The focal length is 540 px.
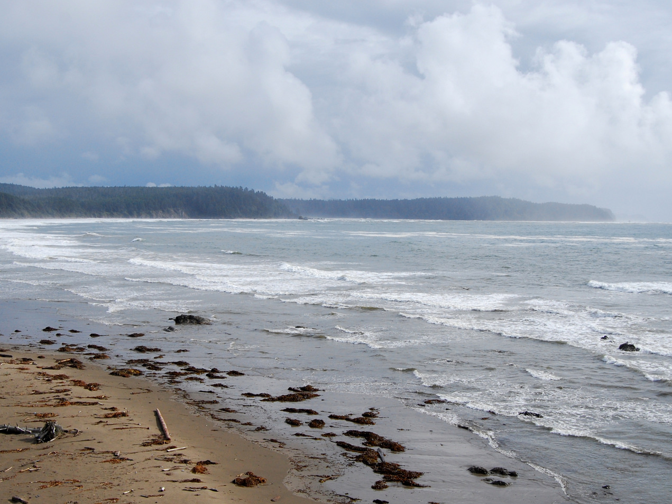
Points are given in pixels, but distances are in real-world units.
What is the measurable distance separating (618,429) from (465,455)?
2.77 metres

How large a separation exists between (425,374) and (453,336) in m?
3.84

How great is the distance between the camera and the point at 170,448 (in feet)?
22.2

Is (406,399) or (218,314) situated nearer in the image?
(406,399)

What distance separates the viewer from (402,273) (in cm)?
3149

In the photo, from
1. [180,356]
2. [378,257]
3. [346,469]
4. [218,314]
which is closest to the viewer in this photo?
[346,469]

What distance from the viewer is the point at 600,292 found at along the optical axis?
79.3ft

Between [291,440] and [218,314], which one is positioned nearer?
[291,440]

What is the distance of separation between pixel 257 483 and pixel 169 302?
1469 centimetres

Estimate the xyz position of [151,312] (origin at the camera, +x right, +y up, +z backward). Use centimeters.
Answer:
(-600, -199, -1765)

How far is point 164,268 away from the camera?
3132cm

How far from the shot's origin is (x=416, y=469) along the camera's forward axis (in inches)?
263

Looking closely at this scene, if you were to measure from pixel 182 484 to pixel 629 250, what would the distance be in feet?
190

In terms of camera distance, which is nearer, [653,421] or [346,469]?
[346,469]

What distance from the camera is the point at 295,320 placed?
16.7 m

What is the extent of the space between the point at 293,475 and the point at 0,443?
3.42 metres

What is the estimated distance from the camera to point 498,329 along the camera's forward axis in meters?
15.6

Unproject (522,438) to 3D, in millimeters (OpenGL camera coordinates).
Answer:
(2720, -2723, -7837)

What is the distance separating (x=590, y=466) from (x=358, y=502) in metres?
3.27

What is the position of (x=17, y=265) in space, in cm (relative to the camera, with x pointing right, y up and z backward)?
(-1784, -78, -3051)

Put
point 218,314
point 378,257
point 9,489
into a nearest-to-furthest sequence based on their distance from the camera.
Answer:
point 9,489, point 218,314, point 378,257

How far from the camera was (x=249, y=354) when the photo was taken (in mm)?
12595

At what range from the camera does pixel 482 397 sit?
31.8 ft
